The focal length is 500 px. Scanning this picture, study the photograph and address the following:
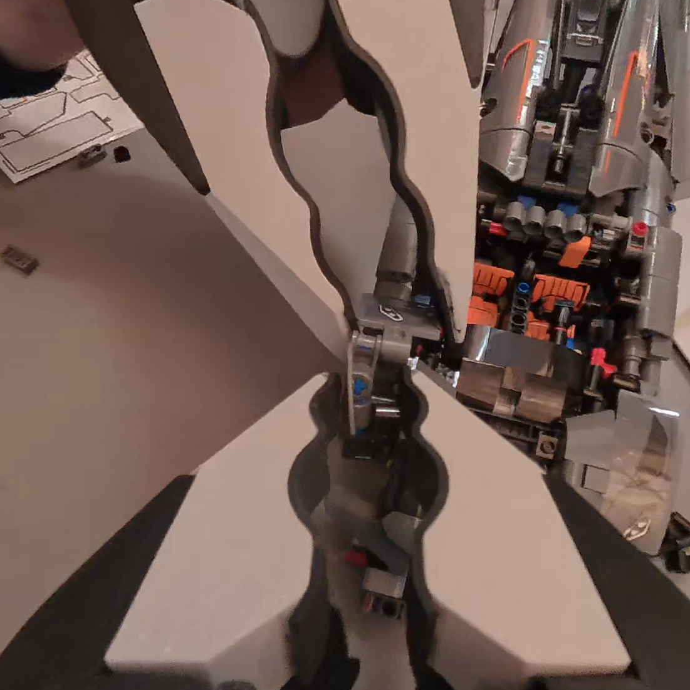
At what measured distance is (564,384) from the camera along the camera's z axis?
18.4cm

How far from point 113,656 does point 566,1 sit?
0.269m

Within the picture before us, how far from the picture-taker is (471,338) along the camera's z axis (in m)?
0.195

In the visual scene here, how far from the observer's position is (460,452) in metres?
0.096

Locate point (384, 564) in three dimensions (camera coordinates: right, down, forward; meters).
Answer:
(0.015, 0.082, 0.174)

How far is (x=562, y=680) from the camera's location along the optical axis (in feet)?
0.179

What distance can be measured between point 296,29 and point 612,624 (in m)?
0.163

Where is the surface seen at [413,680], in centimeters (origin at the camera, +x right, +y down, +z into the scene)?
(2.6, 12.3, 16.6)

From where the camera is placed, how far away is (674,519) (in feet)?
0.631

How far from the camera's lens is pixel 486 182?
219 millimetres

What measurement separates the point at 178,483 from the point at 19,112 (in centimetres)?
31.7

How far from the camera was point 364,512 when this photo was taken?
0.200 meters

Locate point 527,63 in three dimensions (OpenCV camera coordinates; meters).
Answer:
(0.074, -0.108, 0.216)

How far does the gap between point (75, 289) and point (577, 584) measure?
258mm

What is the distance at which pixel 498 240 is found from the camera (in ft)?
0.733

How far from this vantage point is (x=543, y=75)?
21.5cm
